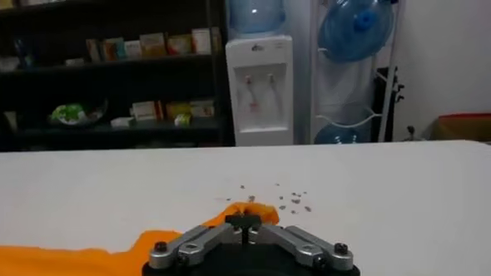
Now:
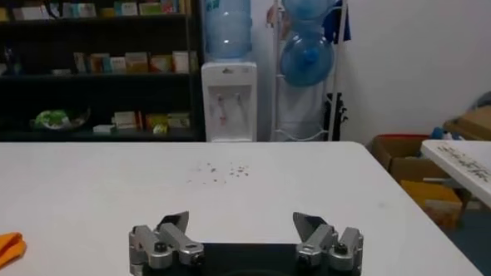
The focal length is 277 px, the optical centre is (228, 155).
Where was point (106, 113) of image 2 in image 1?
[124, 104]
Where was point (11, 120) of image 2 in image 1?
[29, 116]
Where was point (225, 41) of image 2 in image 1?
[253, 10]
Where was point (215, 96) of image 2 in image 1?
[244, 78]
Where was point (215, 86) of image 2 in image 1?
[242, 66]
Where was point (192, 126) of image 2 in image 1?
[217, 115]
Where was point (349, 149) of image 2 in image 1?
[470, 155]
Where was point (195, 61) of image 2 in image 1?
[218, 39]
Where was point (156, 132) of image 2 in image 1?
[177, 123]
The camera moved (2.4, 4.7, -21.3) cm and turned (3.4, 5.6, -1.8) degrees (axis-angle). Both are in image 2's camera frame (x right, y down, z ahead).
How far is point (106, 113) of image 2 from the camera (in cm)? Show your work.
In image 1: (124, 104)
Lens distortion: small
Without the rotation = (124, 104) rotated by (-3.4, -5.6, 1.8) degrees = (95, 115)
Shift in x = 95 − 106 = -11 px
Pixels from centre = 95 − 228 = -133 px
Depth = (focal length × move right − pixels from centre × move ahead) ÷ shift = (277 × 2.4 − (-133) × (-21.3)) ÷ (-11) = (664.8 − 2832.9) ÷ (-11) = -2168.1 ÷ (-11) = 197.1 cm
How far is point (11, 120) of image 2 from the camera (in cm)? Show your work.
In image 1: (29, 116)
Lens distortion: small
Without the rotation = (29, 116) rotated by (-3.4, -5.6, 1.8) degrees = (-12, 123)
Shift in x = -12 − 11 = -23 px
Pixels from centre = -12 − 228 = -240 px
Depth = (focal length × move right − pixels from centre × move ahead) ÷ shift = (277 × 2.4 − (-240) × (-21.3)) ÷ (-23) = (664.8 − 5112) ÷ (-23) = -4447.2 ÷ (-23) = 193.4 cm
